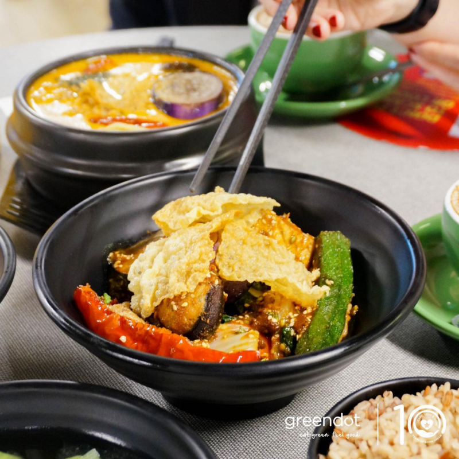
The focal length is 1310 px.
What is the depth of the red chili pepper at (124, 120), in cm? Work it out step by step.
Endpoints: (90, 118), (165, 124)
Physical size ≈ 4.9 cm
Apparent size = sqrt((165 - 90)^2 + (124 - 118)^2) = 75 px
Distance = focal length * physical size / apparent size = 1310 * 4.9 / 75 = 85.6 cm
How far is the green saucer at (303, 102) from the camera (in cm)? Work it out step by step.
Endpoints: (228, 60), (398, 61)
Physical size ≈ 13.1 cm
Apparent size = sqrt((398 - 228)^2 + (61 - 60)^2) = 170 px
Distance = focal length * physical size / apparent size = 1310 * 13.1 / 170 = 100.9 cm
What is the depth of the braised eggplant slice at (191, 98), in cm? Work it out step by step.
Endpoints: (152, 92), (223, 92)
Physical size ≈ 4.7 cm
Apparent size = 223 - 152 = 71 px
Distance = focal length * physical size / apparent size = 1310 * 4.7 / 71 = 86.7 cm
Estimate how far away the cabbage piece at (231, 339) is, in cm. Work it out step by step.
Endpoints: (209, 342), (257, 347)
Physical size ≈ 2.6 cm
Apparent size = sqrt((257 - 209)^2 + (347 - 342)^2) = 48 px
Distance = focal length * physical size / apparent size = 1310 * 2.6 / 48 = 71.0 cm
